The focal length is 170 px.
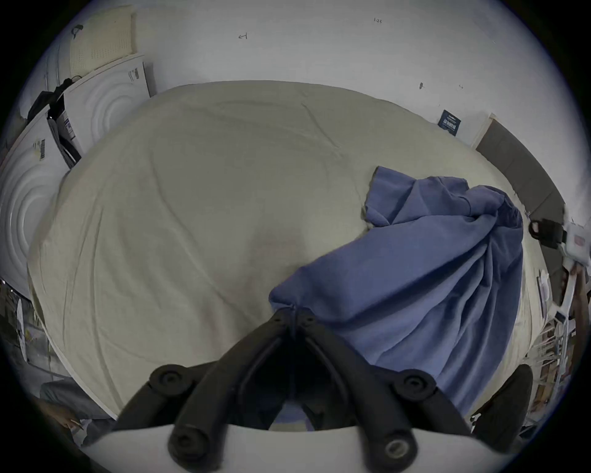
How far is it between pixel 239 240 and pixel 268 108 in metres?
0.328

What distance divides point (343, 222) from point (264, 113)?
0.940ft

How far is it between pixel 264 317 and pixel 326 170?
0.585ft

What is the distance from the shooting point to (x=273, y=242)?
0.153 metres

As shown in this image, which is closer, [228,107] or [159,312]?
[159,312]

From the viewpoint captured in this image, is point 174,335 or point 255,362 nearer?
point 255,362

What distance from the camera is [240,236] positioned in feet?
0.500

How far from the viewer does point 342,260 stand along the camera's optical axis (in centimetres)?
14.7

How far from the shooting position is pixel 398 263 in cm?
15.2

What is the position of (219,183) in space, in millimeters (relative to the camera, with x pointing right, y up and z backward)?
(-87, 61, -182)

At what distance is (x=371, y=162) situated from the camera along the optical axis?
232mm

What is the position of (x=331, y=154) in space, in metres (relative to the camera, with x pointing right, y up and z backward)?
(0.051, 0.119, -0.228)

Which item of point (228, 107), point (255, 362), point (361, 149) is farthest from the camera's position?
point (228, 107)

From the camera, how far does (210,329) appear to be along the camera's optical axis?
0.363 feet

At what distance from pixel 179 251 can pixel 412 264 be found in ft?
0.754

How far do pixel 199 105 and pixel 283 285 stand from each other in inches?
20.02

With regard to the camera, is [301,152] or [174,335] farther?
[301,152]

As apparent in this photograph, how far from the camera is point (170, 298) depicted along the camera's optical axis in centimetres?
11.7

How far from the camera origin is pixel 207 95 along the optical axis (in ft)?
1.303

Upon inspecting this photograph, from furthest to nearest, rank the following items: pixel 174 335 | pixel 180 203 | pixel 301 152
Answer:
pixel 301 152
pixel 180 203
pixel 174 335

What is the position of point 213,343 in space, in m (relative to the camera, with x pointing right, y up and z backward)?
(-0.061, -0.079, -0.106)

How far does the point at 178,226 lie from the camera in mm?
151
